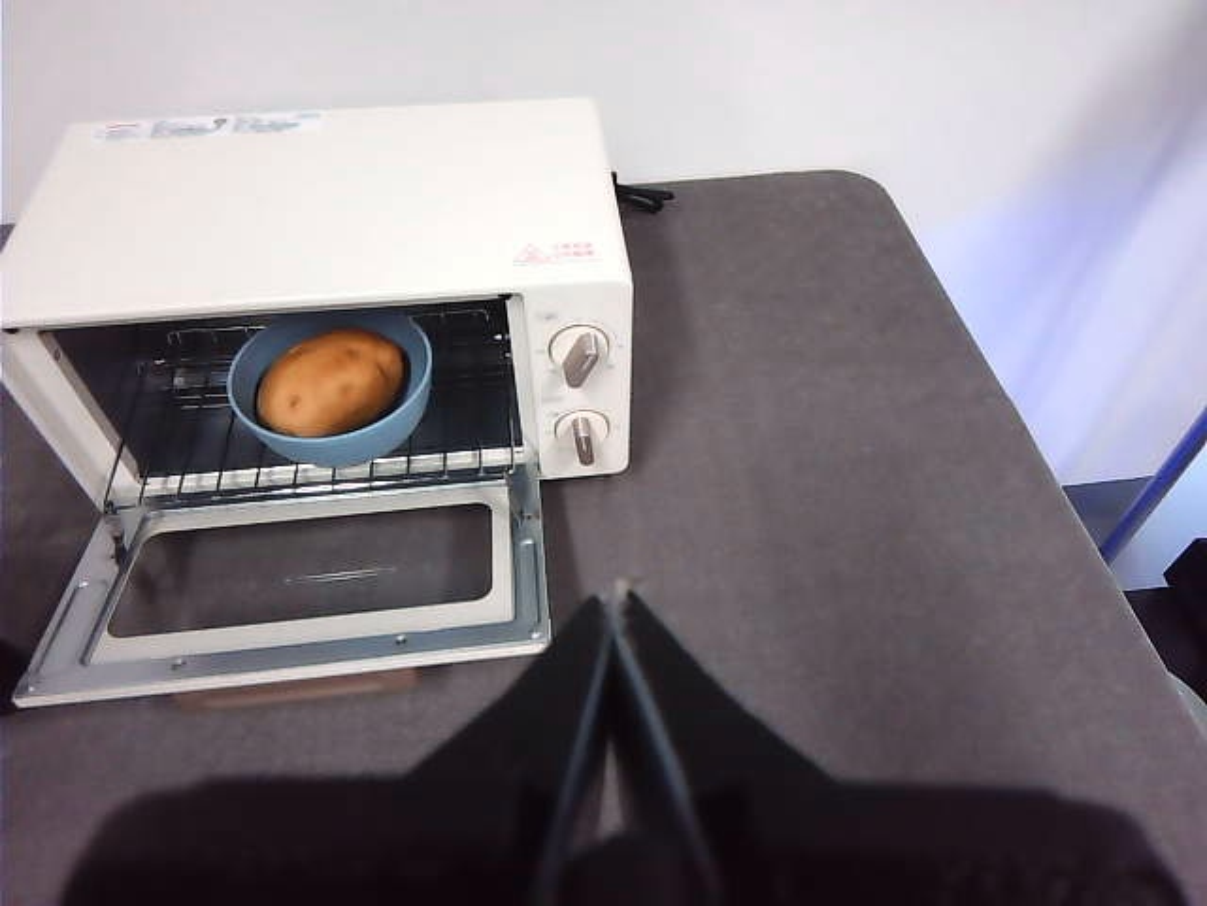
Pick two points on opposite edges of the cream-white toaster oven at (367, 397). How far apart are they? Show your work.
True size ≈ 35.5 cm
Endpoints: (27, 416), (629, 384)
Size in the image = √((629 − 27)² + (416 − 384)²) = 603 px
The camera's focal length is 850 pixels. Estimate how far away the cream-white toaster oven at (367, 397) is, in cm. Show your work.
Distance = focal length × true size / size in the image = 850 × 35.5 / 603 = 50.0 cm
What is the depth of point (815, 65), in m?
0.82
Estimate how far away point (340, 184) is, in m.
0.53
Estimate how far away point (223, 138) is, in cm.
56.3
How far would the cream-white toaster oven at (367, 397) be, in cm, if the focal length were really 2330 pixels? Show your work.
Distance = focal length × true size / size in the image = 2330 × 35.5 / 603 = 137.2 cm
